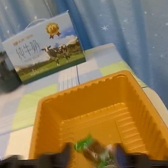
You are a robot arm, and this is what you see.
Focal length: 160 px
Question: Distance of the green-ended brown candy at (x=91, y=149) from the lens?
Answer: 13.3 centimeters

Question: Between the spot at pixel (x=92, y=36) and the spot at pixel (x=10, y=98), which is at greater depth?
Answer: the spot at pixel (x=92, y=36)

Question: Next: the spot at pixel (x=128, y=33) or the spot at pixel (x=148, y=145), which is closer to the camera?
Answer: the spot at pixel (x=148, y=145)

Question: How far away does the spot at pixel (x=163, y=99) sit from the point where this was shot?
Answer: 87.3 centimeters

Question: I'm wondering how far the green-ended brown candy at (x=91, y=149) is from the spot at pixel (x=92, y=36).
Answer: 67.4 centimeters

